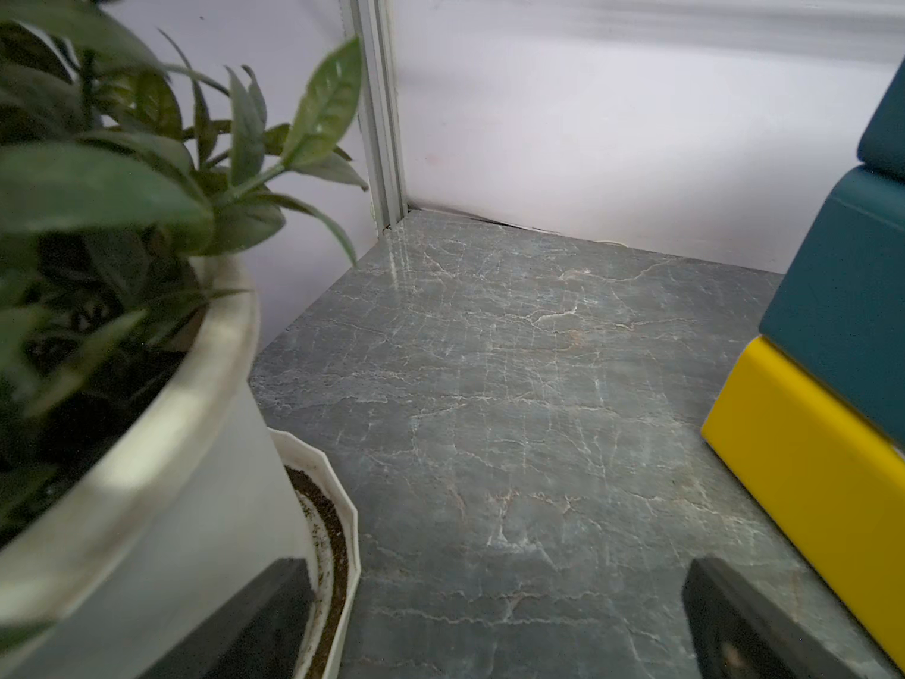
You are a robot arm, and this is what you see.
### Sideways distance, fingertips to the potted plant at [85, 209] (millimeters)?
left 44 millimeters

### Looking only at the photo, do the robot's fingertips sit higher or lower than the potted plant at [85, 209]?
lower

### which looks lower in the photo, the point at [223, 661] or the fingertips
the point at [223, 661]

